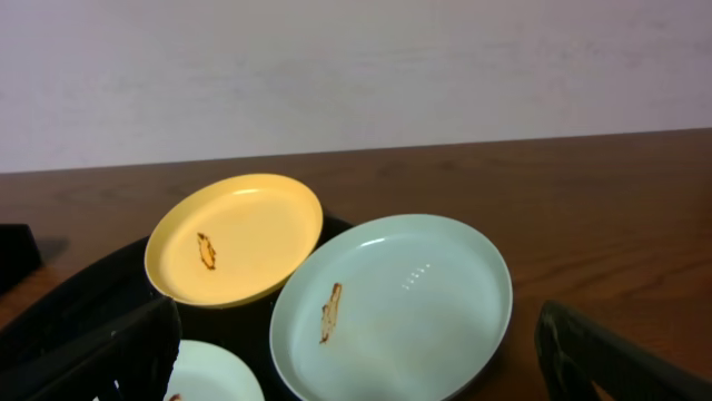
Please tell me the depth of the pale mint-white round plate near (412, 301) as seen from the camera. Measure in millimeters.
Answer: 304 mm
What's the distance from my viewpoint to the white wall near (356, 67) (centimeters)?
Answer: 52.8 cm
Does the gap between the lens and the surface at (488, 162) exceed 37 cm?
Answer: yes
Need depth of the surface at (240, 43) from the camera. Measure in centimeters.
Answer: 51.9 cm
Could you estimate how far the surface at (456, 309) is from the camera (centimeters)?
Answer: 29.2 cm
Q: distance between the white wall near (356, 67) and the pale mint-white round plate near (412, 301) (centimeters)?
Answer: 36.0 cm
